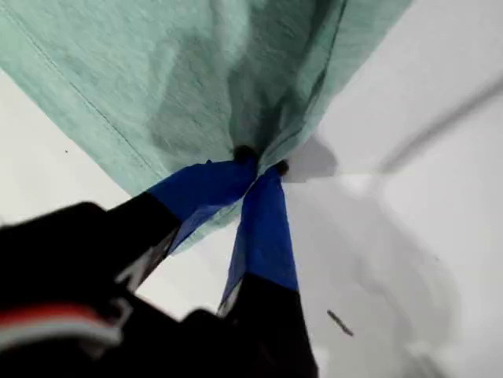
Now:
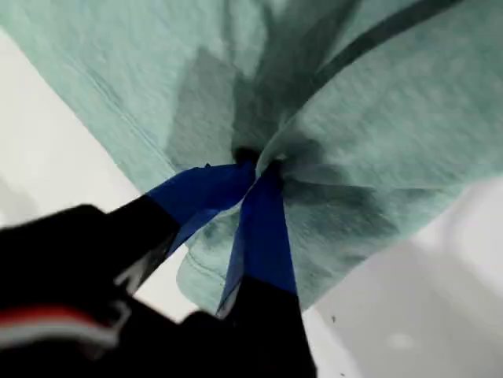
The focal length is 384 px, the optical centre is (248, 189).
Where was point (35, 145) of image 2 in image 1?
out of view
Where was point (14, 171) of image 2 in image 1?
out of view
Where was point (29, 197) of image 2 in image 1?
out of view
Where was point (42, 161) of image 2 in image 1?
out of view
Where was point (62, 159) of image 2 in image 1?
out of view
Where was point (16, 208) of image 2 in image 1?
out of view
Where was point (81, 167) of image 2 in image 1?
out of view
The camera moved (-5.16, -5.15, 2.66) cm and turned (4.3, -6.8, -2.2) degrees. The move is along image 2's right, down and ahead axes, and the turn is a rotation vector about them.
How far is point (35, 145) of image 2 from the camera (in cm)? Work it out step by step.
Match in image 1: out of view, so can't triangulate
Depth ≈ 24.7 cm
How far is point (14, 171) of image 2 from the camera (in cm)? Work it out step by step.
Match in image 1: out of view, so can't triangulate
Depth ≈ 26.9 cm
